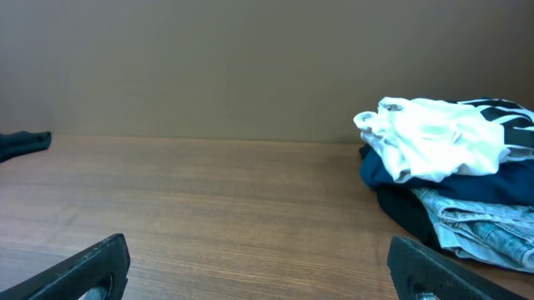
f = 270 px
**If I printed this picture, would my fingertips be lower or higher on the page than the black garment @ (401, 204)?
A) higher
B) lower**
B) lower

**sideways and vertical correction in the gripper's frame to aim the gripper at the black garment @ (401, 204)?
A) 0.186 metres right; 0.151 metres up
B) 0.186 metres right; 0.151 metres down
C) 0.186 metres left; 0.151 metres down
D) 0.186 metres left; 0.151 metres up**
B) 0.186 metres right; 0.151 metres down

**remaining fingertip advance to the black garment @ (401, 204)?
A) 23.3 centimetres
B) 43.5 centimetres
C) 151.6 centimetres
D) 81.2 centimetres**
A) 23.3 centimetres

